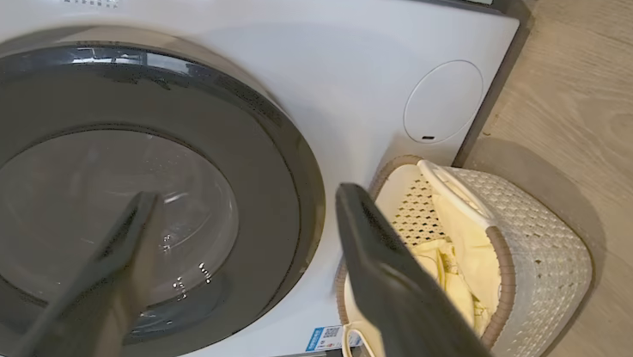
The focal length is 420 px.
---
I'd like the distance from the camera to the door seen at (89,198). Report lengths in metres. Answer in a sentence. Relative to the camera, the door seen at (89,198) sits at a depth of 0.458 metres.
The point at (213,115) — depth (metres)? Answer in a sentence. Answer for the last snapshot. The estimated depth of the point at (213,115) from the camera is 0.389 metres.
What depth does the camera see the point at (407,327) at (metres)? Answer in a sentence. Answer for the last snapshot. The camera is separated from the point at (407,327) by 0.074 metres.
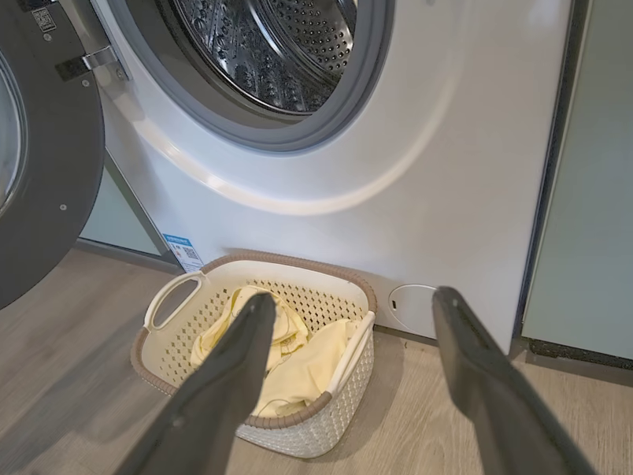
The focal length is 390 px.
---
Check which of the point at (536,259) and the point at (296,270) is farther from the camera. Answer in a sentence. Of the point at (536,259) and the point at (296,270), the more remote from the camera is the point at (296,270).
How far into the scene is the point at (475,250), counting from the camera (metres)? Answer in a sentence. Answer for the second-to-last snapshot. The point at (475,250) is at a depth of 0.504 metres.
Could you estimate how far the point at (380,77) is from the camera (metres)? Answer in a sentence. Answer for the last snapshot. Relative to the camera, the point at (380,77) sits at a depth of 0.360 metres.
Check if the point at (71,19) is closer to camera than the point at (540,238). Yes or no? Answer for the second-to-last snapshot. yes
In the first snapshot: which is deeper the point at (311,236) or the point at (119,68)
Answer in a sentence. Comparing how far the point at (311,236) and the point at (119,68) are from the camera, the farther is the point at (311,236).
